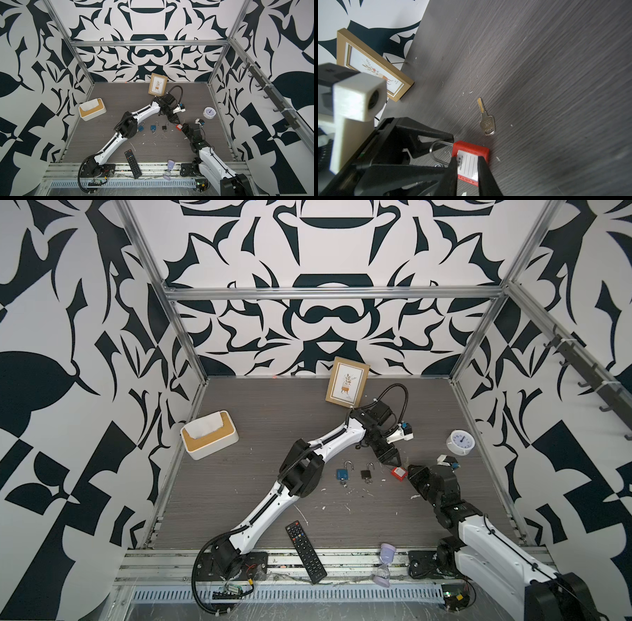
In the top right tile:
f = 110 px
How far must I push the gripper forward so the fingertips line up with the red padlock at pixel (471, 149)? Still 3.5 cm.
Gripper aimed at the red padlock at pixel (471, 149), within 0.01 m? No.
